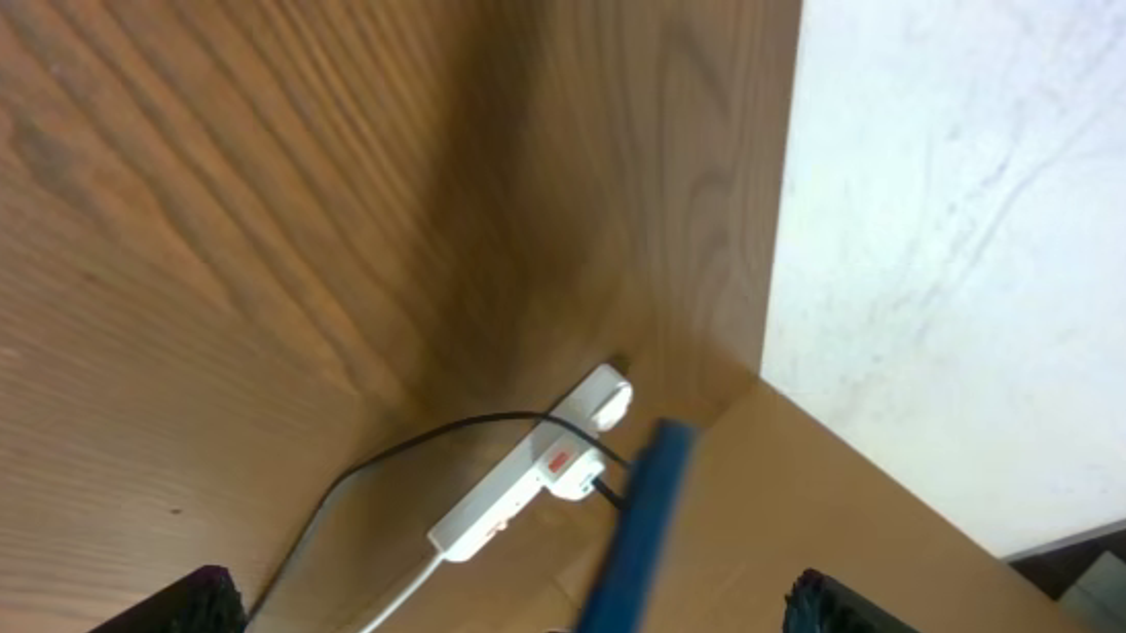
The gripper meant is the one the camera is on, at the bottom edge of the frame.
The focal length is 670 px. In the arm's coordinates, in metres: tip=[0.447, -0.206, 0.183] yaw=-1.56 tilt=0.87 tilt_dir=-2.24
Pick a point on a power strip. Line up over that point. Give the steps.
Power strip: pixel (553, 461)
Spot straight below the gripper: (43, 63)
Gap right in the picture ≈ 0.165 m
Gap up in the picture ≈ -0.365 m
Picture right, in the arm's axes = (cos(yaw), sin(yaw)) = (cos(-1.56), sin(-1.56)) = (0.011, -1.000)
Picture up, in the arm's axes = (-sin(yaw), cos(yaw)) = (1.000, 0.011)
Move = gap right × picture right + gap up × picture up = 0.165 × (0.011, -1.000) + (-0.365) × (1.000, 0.011) = (-0.363, -0.169) m
Target = tip + move = (0.447, -0.206) + (-0.363, -0.169) = (0.084, -0.375) m
Distance to move = √((-0.363)² + (-0.169)²) = 0.400 m
Already lined up (within 0.02 m)? 0.400 ≥ 0.02, so no
